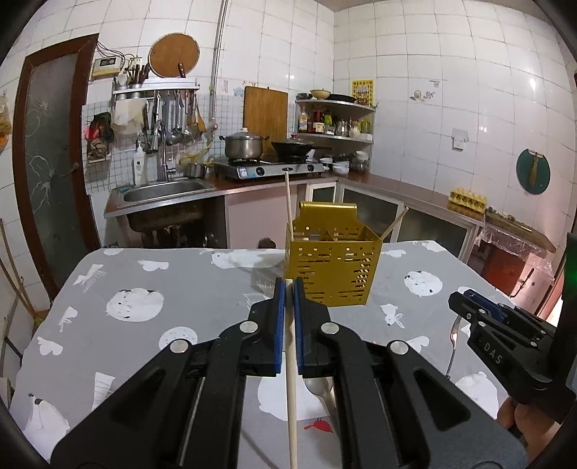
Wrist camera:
(1) Report the depth value at the point at (364, 147).
Solution: Around 1.964 m
(2) please estimate depth for the yellow perforated utensil caddy seen at (331, 274)
Solution: Around 0.350 m
(3) Which is the more distant of the sink seen at (166, 189) and the grey patterned table seen at (202, 285)?
Solution: The sink
(4) I'd like the distance from the camera to the spoon seen at (317, 388).
Solution: Around 0.223 m
